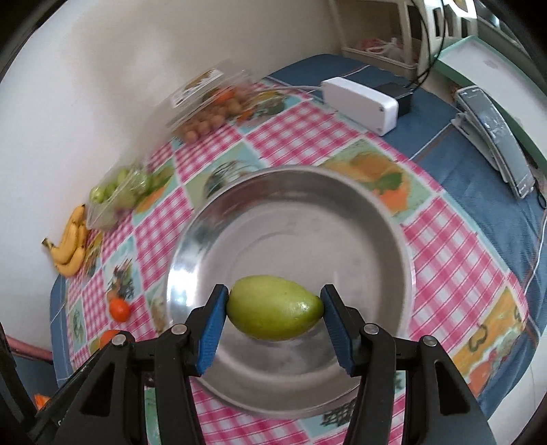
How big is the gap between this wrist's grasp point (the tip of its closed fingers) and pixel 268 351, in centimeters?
8.4

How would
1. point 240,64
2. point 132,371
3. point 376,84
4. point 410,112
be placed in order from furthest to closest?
point 240,64 > point 376,84 > point 410,112 > point 132,371

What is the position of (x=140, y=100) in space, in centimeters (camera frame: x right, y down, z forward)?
(-28.2, -28.9, 31.2)

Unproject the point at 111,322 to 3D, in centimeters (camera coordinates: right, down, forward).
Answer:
(-27.5, 15.0, 25.7)

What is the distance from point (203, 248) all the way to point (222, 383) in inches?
5.77

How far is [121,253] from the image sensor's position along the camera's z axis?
306mm

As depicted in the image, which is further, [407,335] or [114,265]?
[114,265]

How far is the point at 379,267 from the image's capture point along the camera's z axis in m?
0.16

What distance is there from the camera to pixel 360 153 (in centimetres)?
22.3

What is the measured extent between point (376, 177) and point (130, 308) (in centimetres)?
37.6

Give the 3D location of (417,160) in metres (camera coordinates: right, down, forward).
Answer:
(0.171, -0.089, 0.193)

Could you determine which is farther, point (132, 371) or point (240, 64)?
point (240, 64)

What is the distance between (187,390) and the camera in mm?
46

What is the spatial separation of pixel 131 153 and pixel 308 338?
1.657ft

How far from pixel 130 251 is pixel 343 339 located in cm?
35.3

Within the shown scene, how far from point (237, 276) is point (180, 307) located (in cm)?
7.1

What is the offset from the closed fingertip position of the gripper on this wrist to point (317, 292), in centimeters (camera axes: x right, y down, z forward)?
(3.9, 1.5, 5.2)

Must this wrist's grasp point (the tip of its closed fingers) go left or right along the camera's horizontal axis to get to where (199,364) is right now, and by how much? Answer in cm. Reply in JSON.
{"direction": "left", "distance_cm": 2.7}

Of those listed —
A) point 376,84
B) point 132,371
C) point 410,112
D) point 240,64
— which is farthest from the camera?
point 240,64

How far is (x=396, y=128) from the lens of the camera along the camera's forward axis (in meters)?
0.22

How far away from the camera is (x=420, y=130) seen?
8.13 inches

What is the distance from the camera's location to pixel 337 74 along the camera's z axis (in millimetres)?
313

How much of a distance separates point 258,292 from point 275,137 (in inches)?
9.65

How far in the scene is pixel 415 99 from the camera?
0.23 m

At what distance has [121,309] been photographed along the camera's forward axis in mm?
228

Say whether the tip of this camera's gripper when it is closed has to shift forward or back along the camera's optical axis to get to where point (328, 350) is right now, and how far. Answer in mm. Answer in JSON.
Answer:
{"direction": "forward", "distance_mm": 27}

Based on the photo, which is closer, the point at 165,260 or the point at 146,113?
the point at 165,260
